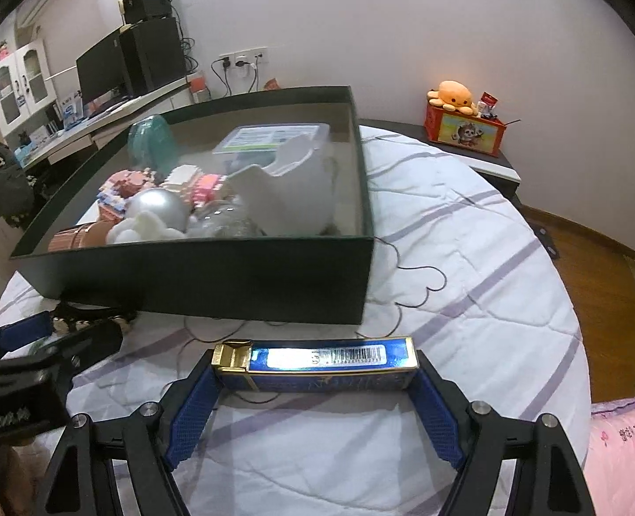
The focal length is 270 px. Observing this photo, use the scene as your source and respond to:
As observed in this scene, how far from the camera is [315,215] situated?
0.476 feet

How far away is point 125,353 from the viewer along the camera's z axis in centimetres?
11.7

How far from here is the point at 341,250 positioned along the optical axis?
0.088 meters

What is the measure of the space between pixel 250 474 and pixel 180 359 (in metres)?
0.066

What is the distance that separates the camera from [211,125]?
10.59 inches

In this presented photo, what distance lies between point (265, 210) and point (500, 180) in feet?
3.574

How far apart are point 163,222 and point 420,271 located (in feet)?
0.476

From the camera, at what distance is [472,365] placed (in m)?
0.103

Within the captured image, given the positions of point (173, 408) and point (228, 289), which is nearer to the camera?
point (173, 408)

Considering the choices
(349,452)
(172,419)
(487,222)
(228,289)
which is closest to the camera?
(172,419)

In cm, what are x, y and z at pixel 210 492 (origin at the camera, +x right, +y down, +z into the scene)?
(-4.3, 9.3, 7.2)

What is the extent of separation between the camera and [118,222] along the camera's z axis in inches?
6.61

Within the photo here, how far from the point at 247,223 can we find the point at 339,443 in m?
0.110

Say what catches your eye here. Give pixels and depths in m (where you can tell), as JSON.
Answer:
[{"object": "round white quilt", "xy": [471, 255], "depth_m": 0.148}, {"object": "monitor", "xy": [97, 79]}, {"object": "dark green box", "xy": [212, 277], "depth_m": 0.103}, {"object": "orange plush", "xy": [451, 94], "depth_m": 0.823}]

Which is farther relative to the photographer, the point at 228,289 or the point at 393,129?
the point at 393,129

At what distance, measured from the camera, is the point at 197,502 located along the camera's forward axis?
6.8cm

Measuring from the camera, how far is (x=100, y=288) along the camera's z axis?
0.120 metres

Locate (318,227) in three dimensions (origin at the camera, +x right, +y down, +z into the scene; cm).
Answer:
(0.0, -1.7, 14.9)
